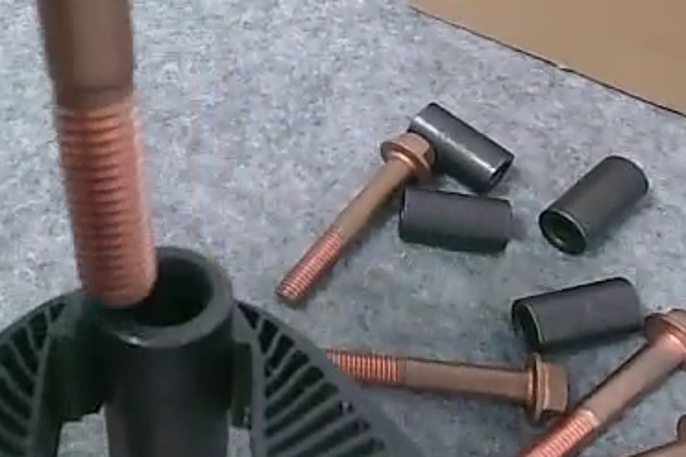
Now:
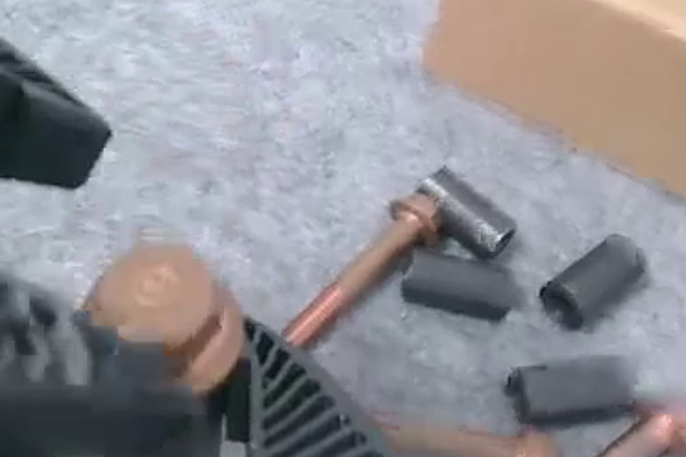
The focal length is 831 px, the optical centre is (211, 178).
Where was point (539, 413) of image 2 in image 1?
[545, 342]
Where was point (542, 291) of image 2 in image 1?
[541, 218]
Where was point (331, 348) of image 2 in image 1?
[330, 297]
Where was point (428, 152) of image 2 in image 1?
[417, 90]
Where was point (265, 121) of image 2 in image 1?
[249, 73]
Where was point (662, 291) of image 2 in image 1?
[665, 209]
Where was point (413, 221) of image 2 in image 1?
[404, 161]
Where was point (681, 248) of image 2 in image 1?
[683, 165]
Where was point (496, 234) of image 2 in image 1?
[490, 166]
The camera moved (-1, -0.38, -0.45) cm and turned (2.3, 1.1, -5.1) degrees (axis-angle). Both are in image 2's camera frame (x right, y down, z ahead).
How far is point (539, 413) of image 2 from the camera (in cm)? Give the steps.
Same point in image 1: (545, 342)
Lens distortion: small
Without the rotation = (545, 342) rotated by (-2.3, -1.1, 5.1) degrees = (512, 404)
Disparity in x = 512 - 539 = -27 px
Pixels from centre = 512 - 211 = 301 px
Depth = (focal length × move right - pixels from centre × move ahead) / disparity = (831 × (-1) - 301 × (-0.45)) / (-27) = (-831 - (-135.45)) / (-27) = -695.55 / (-27) = 25.8 cm
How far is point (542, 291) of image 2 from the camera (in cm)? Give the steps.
Same point in image 1: (541, 218)
Lens distortion: small
Without the rotation = (541, 218) rotated by (-2.3, -1.1, 5.1) degrees = (517, 279)
Disparity in x = 517 - 542 = -25 px
Pixels from centre = 517 - 211 = 306 px
Depth = (focal length × move right - pixels from centre × move ahead) / disparity = (831 × (-1) - 306 × (-0.45)) / (-25) = (-831 - (-137.7)) / (-25) = -693.3 / (-25) = 27.7 cm
